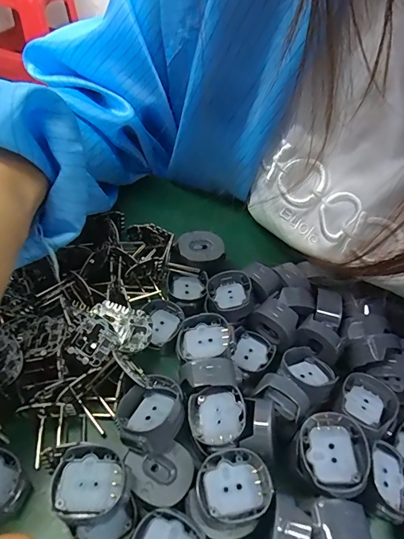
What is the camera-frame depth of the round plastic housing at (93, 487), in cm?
14.8
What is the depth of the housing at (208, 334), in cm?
19.7
